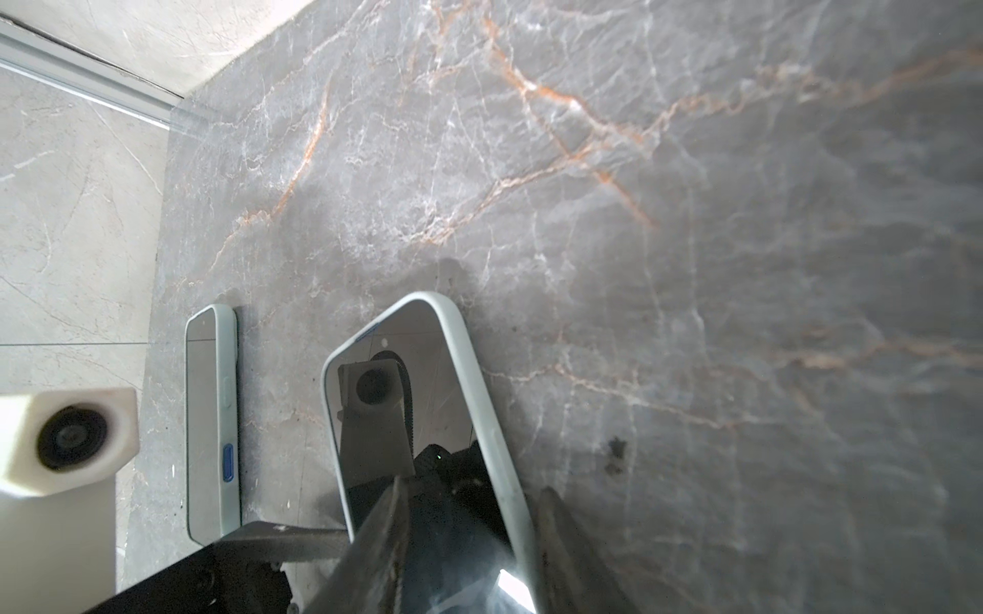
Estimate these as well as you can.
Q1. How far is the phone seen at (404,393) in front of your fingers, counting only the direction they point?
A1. 35 millimeters.

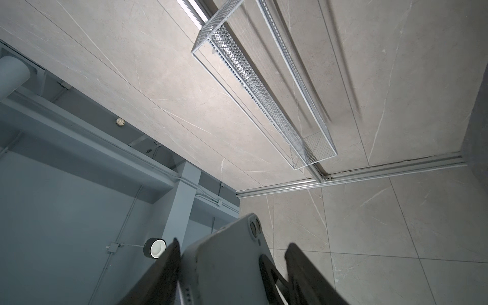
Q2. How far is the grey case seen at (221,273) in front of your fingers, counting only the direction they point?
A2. 5 millimeters.

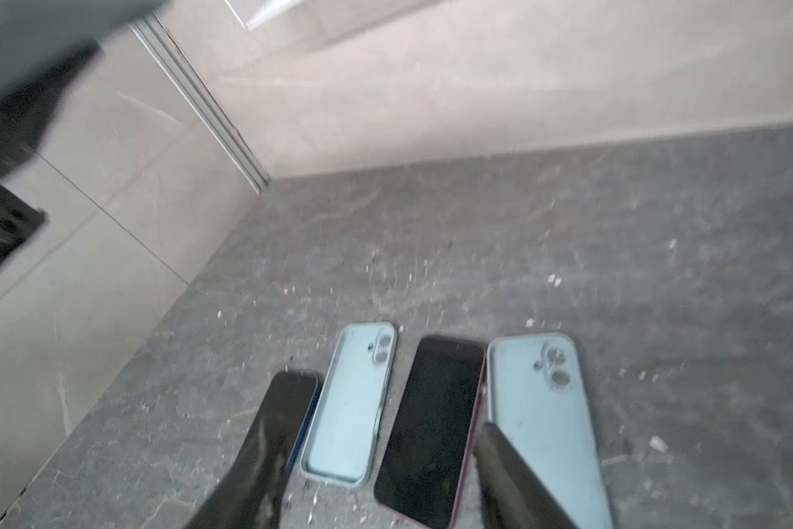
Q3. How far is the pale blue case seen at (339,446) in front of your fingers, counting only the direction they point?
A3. 158 millimeters.

